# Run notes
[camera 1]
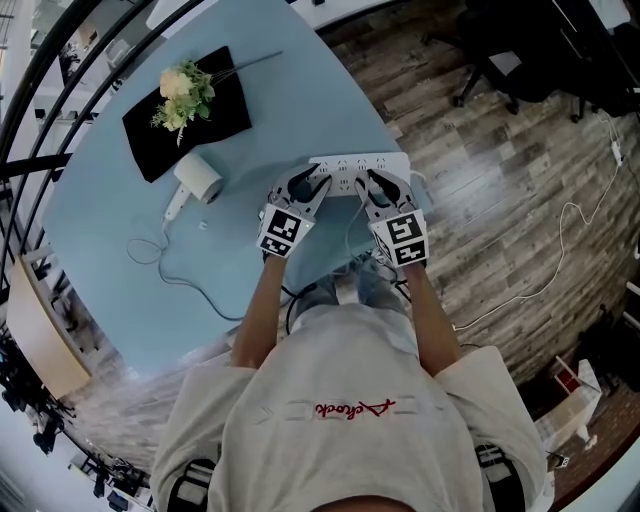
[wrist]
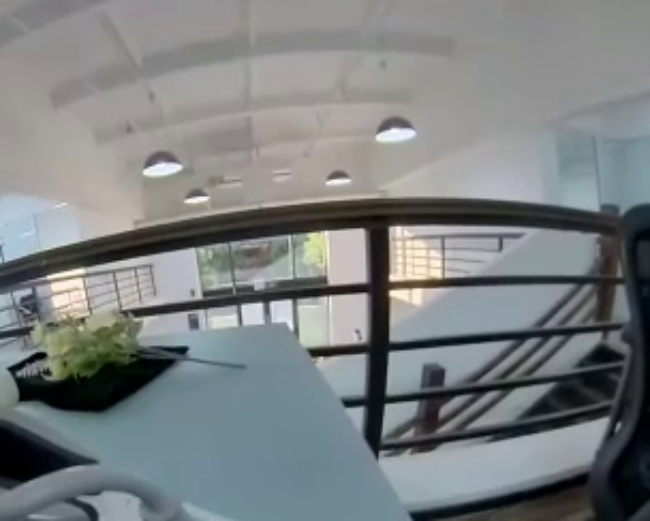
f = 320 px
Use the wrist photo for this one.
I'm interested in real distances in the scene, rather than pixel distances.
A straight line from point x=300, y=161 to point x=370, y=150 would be 1.6 metres long.
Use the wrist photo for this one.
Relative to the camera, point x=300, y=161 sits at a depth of 7.2 metres.
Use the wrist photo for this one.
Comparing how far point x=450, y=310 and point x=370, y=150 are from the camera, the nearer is point x=450, y=310.
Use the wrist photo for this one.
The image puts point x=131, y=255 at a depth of 0.8 metres.
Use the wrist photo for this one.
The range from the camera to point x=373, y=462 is 0.2 metres.
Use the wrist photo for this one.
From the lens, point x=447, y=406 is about 2.7 metres away.
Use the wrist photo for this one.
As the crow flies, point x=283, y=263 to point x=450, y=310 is 5.9 metres.
